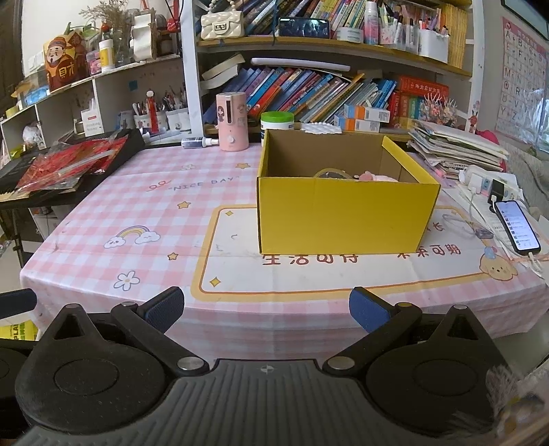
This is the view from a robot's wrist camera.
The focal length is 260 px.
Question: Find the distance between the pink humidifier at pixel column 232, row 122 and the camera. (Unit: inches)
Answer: 25.7 inches

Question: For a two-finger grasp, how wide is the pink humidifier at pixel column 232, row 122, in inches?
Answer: 3.2 inches

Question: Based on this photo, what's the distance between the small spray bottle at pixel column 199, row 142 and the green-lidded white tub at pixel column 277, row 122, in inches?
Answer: 9.9 inches

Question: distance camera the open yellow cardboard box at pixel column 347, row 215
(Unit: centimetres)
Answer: 31.5 centimetres

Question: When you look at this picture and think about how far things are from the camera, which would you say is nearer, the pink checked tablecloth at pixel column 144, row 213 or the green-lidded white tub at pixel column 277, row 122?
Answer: the pink checked tablecloth

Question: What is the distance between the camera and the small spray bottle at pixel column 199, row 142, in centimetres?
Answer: 73.2 centimetres

